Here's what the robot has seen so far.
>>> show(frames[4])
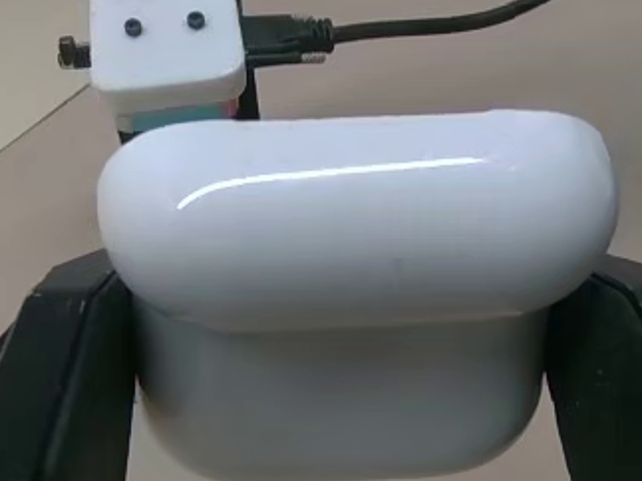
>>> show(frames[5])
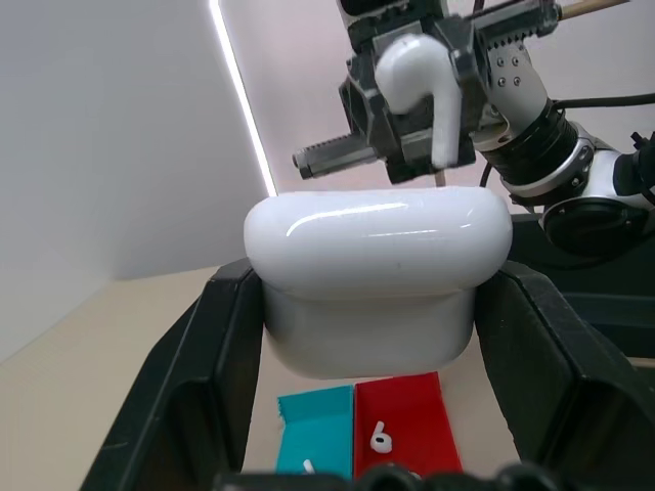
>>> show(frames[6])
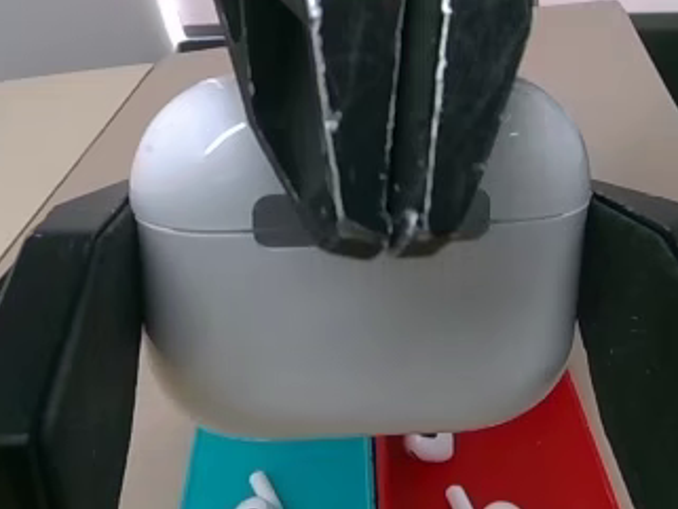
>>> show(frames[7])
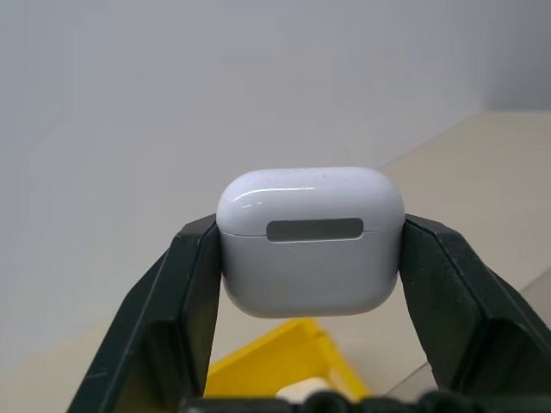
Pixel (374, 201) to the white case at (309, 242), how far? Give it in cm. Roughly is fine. 2
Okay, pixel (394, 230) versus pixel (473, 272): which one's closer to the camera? pixel (473, 272)
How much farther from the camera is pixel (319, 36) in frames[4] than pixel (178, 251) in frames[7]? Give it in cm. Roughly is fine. 20
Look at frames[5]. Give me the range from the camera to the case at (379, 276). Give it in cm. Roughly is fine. 8
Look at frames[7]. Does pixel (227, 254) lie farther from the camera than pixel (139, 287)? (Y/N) Y.
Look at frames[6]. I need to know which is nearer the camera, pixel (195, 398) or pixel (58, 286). pixel (58, 286)
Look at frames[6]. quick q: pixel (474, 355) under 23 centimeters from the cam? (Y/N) Y.
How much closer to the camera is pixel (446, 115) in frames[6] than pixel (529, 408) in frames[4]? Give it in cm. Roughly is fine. 3
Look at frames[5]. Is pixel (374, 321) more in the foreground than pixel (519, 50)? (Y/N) Y.
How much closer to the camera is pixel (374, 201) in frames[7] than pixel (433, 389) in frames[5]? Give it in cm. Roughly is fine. 24
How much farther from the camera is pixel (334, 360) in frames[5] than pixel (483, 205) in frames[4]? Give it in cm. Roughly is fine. 2
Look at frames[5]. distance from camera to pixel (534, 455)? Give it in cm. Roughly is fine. 7
